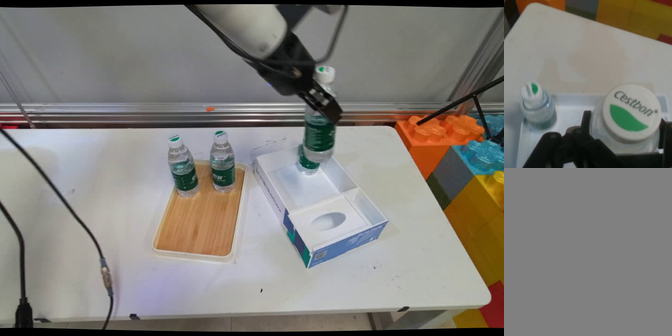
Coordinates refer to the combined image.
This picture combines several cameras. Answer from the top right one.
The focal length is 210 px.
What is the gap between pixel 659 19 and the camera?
901 mm

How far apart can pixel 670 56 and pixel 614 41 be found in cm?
16.2

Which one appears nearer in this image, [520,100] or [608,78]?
[520,100]

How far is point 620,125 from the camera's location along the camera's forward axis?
13.1 cm

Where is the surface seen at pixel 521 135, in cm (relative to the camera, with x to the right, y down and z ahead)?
(-12.7, 9.9, 40.4)

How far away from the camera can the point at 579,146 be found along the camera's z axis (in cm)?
11.8

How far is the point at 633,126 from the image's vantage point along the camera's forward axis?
0.430ft

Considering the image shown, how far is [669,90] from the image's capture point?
56.0cm

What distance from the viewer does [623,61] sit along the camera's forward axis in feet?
1.920

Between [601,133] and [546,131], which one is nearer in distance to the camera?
[601,133]

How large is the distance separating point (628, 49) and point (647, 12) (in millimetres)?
375

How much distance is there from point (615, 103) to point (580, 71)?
1.391ft

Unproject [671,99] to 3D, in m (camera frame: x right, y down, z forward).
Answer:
(0.212, 0.040, 0.549)

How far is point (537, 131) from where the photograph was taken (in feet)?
1.564

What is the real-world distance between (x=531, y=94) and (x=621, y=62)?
326 mm

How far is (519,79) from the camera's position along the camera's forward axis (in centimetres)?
53.4

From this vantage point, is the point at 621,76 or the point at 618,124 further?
the point at 621,76
